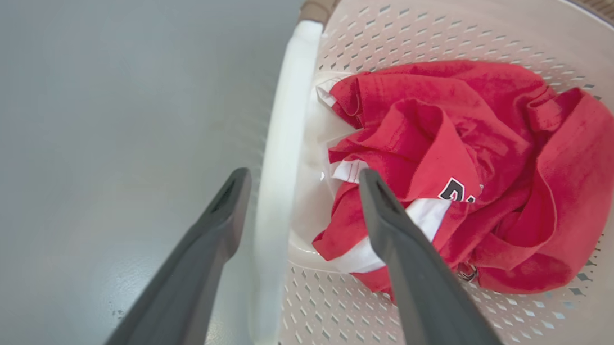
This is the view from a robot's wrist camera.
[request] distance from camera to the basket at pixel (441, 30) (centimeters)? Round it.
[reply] Along the camera's viewing axis, the basket at pixel (441, 30) is 16 centimetres out.
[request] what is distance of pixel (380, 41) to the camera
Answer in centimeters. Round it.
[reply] The range from the camera to pixel (380, 41) is 17 centimetres.
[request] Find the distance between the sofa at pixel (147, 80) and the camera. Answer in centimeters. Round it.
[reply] I can't spot any sofa.
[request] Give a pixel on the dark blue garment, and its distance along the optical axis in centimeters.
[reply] No dark blue garment in view, so I can't say.
